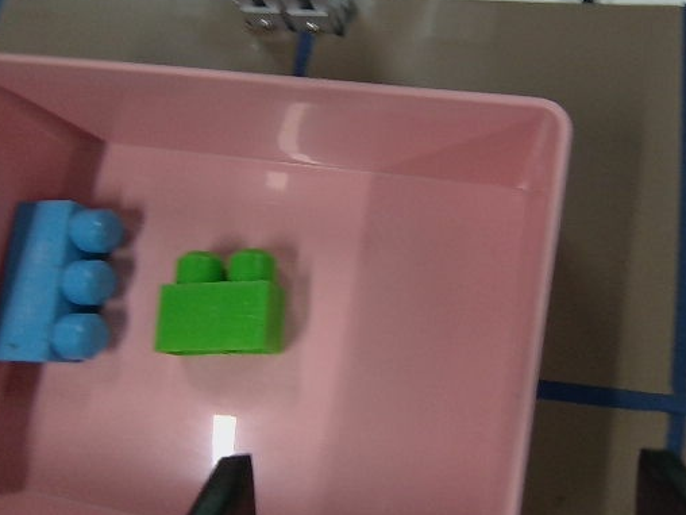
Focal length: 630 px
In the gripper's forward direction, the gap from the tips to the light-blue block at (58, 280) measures 21 cm.
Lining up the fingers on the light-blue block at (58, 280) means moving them 21 cm to the left and 1 cm up.
